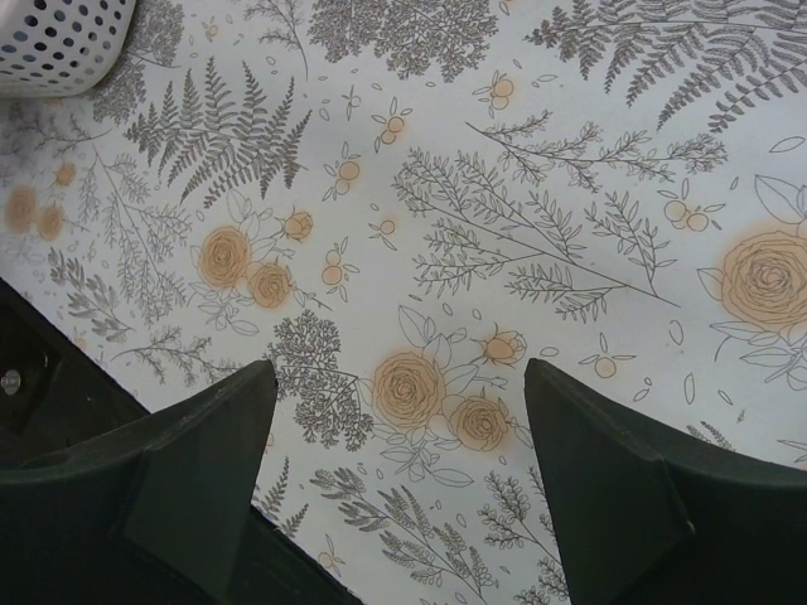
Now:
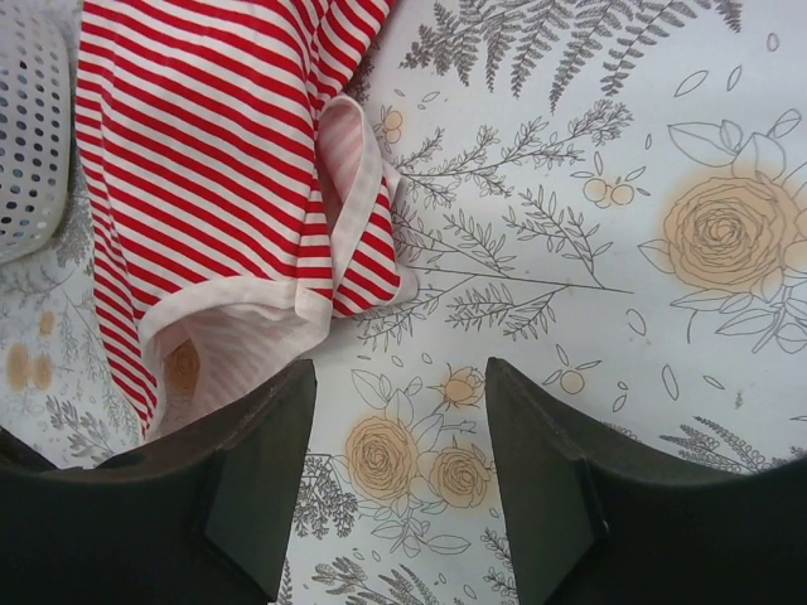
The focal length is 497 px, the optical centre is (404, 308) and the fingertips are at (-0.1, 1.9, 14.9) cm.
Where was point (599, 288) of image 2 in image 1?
[653, 295]
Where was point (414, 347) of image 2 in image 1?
[467, 301]
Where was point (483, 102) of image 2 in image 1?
[596, 100]
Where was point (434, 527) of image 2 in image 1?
[443, 460]
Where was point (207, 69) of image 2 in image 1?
out of view
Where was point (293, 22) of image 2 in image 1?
out of view
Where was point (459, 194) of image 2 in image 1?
[549, 177]
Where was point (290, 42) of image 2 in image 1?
out of view
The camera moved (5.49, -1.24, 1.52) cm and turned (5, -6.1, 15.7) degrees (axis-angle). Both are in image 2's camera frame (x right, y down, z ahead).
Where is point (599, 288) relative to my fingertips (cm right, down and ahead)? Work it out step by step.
Match in image 1: (653, 295)
Lens distortion: small
Corrected for the turn = (653, 295) rotated by (-5, 6.1, -15.7) degrees = (713, 260)
Shift in x = 713 - 599 = 114 px
Pixels from centre = 713 - 404 = 309 px
Depth = (focal length × move right - pixels from centre × move ahead) / shift = (497 × 5.49 - 309 × 1.52) / 114 = (2728.53 - 469.68) / 114 = 2258.85 / 114 = 19.8 cm
Right of the camera = (x - centre x) × depth / focal length = (599 - 404) × 19.8 / 497 = 7.8 cm
Down from the camera = (y - centre y) × depth / focal length = (288 - 308) × 19.8 / 497 = -0.8 cm
Offset = (right, down, depth) - fingertips = (7.8, -0.8, 19.8) - (-0.1, 1.9, 14.9) = (7.9, -2.7, 4.9) cm
Is that point where the fingertips would close? no
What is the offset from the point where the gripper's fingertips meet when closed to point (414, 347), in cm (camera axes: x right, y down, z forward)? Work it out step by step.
Match in image 1: (467, 301)
Lens distortion: small
Corrected for the turn = (467, 301) rotated by (-5, 6.1, -15.7) degrees = (523, 320)
Shift in x = 523 - 414 = 109 px
Pixels from centre = 523 - 404 = 119 px
Depth = (focal length × move right - pixels from centre × move ahead) / shift = (497 × 5.49 - 119 × 1.52) / 109 = (2728.53 - 180.88) / 109 = 2547.65 / 109 = 23.4 cm
Right of the camera = (x - centre x) × depth / focal length = (414 - 404) × 23.4 / 497 = 0.5 cm
Down from the camera = (y - centre y) × depth / focal length = (347 - 308) × 23.4 / 497 = 1.8 cm
Offset = (right, down, depth) - fingertips = (0.5, 1.8, 23.4) - (-0.1, 1.9, 14.9) = (0.6, -0.1, 8.5) cm
Is that point where the fingertips would close? no
